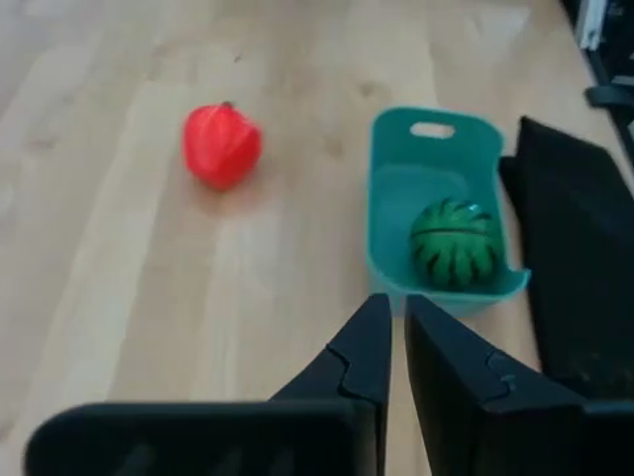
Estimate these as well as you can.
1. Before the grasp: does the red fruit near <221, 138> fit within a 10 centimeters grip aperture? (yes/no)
yes
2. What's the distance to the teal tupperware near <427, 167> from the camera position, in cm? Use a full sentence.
Looking through the camera, the teal tupperware near <427, 167> is about 37.1 centimeters away.
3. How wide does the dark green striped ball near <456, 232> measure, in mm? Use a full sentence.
For the dark green striped ball near <456, 232>, the width is 61 millimeters.
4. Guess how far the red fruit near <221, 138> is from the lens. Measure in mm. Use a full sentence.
Measured from the camera, the red fruit near <221, 138> is 310 millimeters away.
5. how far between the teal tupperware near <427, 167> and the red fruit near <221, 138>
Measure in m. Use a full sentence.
The actual distance between the teal tupperware near <427, 167> and the red fruit near <221, 138> is close to 0.170 meters.
